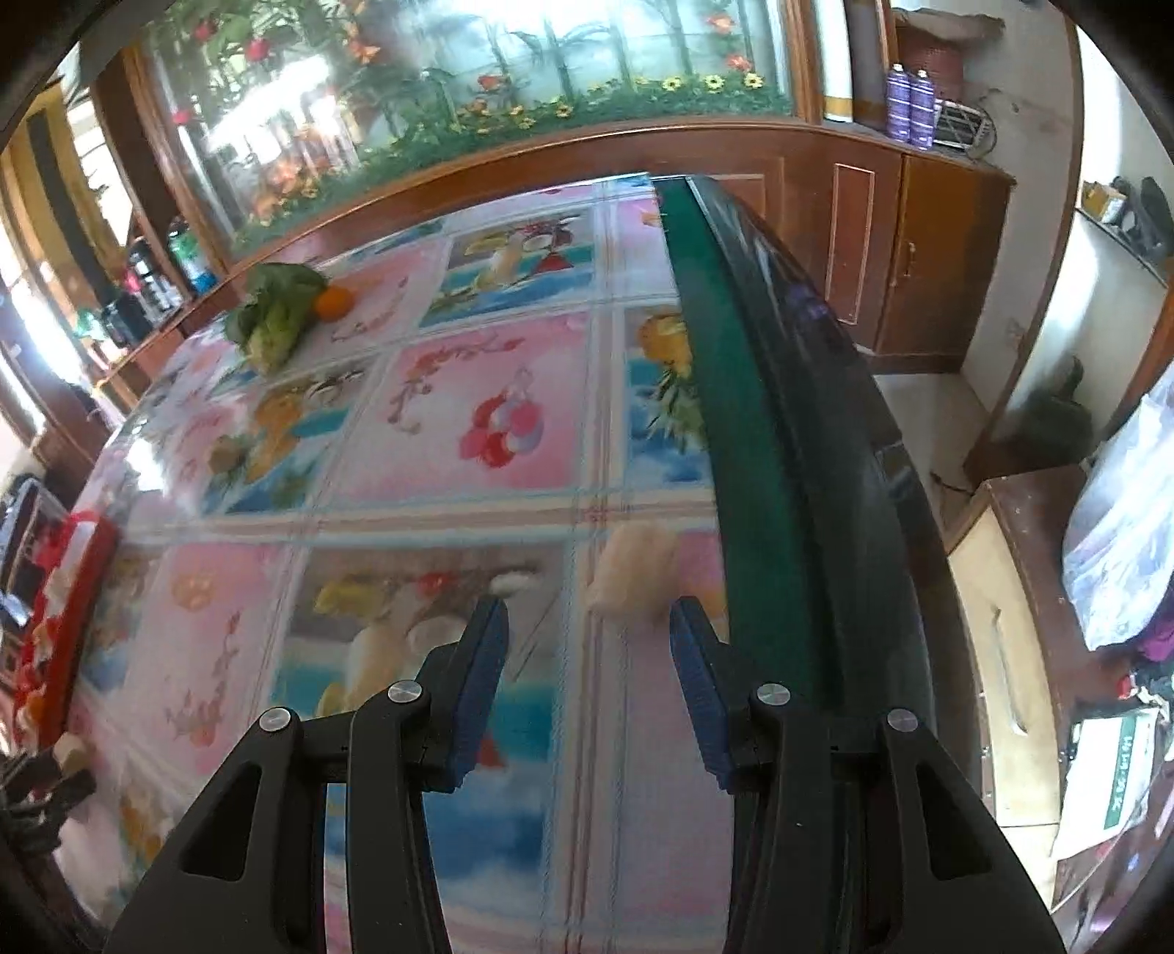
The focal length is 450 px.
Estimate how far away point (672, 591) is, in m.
0.13
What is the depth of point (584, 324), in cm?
23.7
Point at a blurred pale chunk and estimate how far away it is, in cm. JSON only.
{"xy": [633, 578], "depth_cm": 12.6}
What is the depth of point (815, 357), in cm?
18.8
